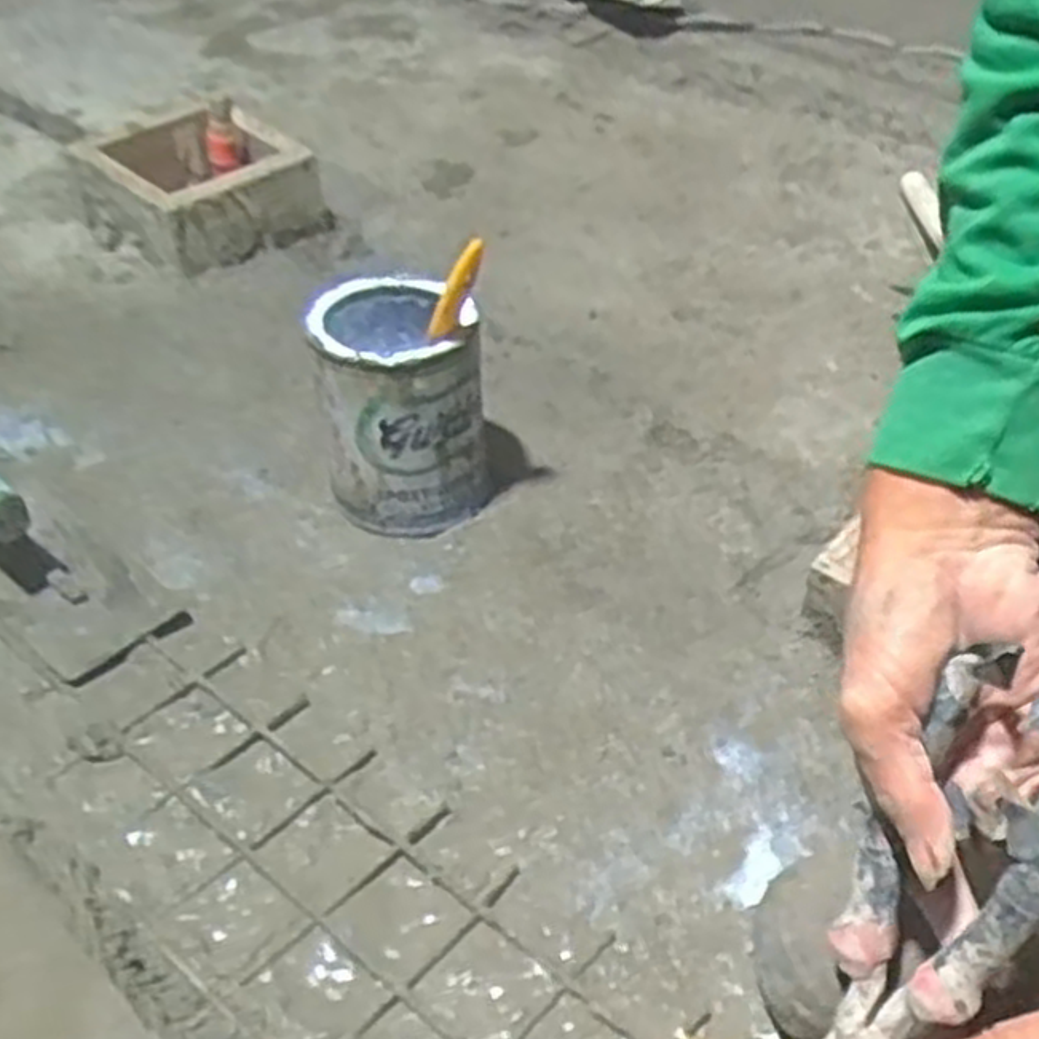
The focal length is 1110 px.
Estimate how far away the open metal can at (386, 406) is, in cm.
71.3
